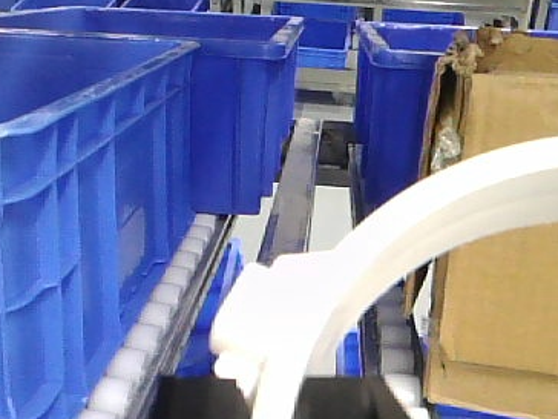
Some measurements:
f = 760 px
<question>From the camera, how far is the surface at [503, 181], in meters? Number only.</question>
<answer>0.131</answer>
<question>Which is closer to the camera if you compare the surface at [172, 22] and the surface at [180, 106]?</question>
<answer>surface at [180, 106]</answer>
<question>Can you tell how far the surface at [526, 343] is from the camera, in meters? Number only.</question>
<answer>0.408</answer>
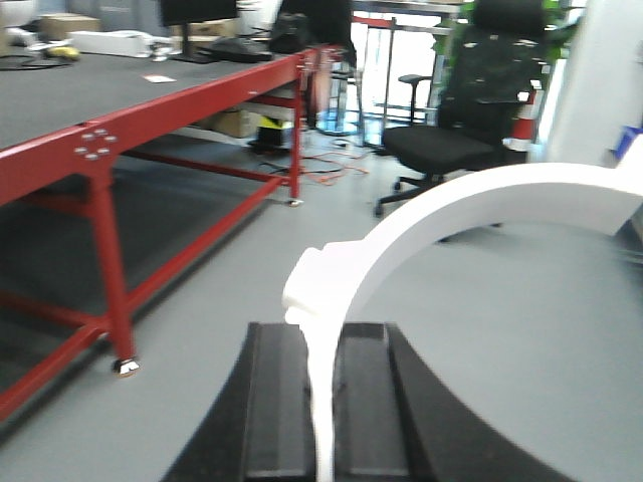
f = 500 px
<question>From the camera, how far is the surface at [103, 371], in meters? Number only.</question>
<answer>1.538</answer>
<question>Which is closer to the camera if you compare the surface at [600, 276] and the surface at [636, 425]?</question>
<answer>surface at [636, 425]</answer>
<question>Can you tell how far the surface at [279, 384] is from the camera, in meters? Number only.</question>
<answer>0.089</answer>
